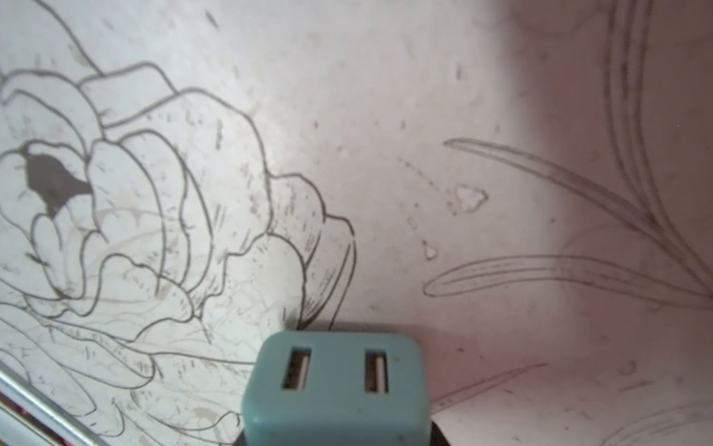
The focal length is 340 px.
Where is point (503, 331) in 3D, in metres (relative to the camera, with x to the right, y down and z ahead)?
(0.037, 0.026, 0.087)

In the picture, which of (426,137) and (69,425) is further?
(69,425)

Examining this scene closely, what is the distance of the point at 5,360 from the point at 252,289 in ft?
0.316

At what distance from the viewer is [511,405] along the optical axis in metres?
0.098

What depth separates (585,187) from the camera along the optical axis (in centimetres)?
7.1

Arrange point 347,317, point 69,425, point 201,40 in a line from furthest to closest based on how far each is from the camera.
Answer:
point 69,425
point 347,317
point 201,40

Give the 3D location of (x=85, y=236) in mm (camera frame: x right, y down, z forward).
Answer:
(-69, 3, 83)

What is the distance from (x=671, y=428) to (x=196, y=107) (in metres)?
0.147

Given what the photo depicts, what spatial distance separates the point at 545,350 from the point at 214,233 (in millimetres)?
88

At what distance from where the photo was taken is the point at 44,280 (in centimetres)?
8.9

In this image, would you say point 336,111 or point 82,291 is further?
point 82,291

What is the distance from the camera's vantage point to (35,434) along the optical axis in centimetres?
12.2

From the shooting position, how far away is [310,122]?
0.068 metres

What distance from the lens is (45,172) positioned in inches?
2.99

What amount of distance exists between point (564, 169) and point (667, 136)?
17 mm

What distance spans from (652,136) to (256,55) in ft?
0.243

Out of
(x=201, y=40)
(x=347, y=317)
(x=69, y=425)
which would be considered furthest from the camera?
(x=69, y=425)

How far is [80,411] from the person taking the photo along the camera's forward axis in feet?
0.377

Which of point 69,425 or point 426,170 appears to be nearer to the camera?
point 426,170

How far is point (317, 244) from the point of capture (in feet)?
0.261

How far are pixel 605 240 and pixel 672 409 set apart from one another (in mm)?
60

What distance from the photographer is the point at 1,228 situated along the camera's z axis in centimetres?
8.3

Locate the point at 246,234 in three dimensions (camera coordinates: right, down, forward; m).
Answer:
(-0.026, 0.003, 0.080)
